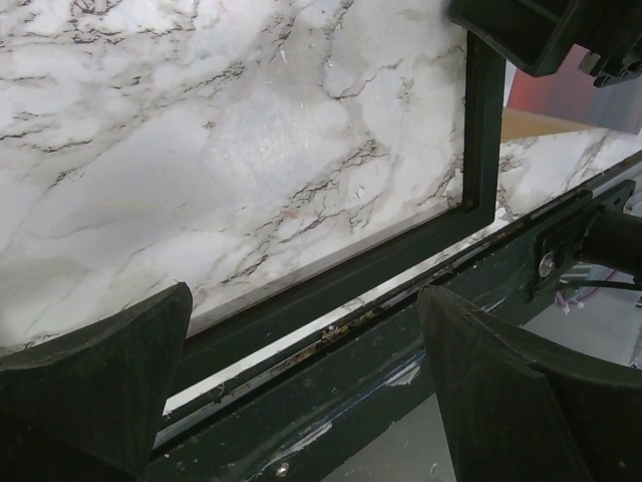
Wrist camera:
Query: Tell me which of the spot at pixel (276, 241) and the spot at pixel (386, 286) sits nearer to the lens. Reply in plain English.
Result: Closer: the spot at pixel (276, 241)
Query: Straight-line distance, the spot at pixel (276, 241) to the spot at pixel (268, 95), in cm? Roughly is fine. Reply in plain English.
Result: Around 8 cm, point to point.
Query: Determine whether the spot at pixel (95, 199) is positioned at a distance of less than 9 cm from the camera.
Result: no
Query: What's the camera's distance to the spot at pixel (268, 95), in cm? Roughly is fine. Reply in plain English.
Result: Looks like 20 cm.
